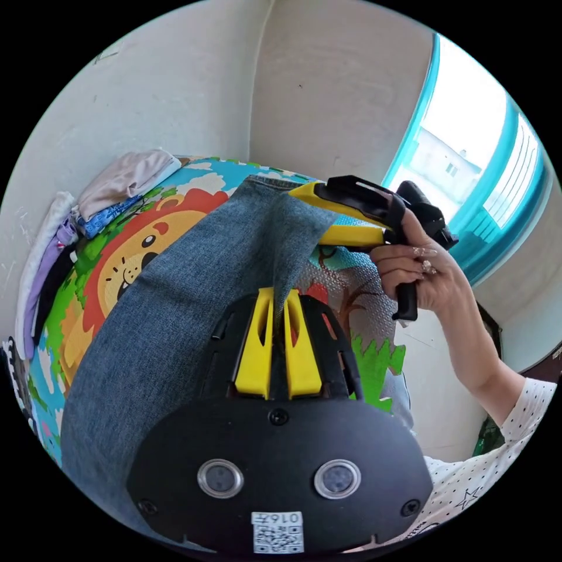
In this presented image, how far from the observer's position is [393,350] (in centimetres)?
20.6

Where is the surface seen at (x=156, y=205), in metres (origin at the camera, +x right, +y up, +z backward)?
(-0.339, 0.220, -0.332)

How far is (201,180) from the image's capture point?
1.280ft

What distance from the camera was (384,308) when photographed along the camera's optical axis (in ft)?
0.787

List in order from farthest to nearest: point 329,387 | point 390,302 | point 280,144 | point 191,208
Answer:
1. point 280,144
2. point 191,208
3. point 390,302
4. point 329,387

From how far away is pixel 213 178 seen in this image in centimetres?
39.7

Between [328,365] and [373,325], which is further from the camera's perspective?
[373,325]

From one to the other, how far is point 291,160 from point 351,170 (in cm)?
50.9

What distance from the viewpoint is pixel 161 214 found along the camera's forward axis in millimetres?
311

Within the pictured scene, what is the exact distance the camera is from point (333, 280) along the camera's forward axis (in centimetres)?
25.6

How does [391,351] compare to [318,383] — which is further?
[391,351]

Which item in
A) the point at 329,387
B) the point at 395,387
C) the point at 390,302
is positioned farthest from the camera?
the point at 390,302

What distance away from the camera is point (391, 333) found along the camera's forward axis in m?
0.221

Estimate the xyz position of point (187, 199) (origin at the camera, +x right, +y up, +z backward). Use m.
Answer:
(-0.243, 0.220, -0.340)

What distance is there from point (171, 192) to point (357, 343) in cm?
57.0

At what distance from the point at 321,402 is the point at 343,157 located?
147.6 cm

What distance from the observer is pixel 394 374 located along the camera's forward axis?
189mm

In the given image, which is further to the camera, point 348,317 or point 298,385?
point 348,317

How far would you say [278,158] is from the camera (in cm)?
118.1

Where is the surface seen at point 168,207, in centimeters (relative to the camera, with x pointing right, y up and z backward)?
(-28.8, 20.0, -32.5)

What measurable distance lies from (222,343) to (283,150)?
1565 mm

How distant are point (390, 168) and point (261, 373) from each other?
1574mm

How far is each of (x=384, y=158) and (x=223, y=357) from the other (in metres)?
1.497
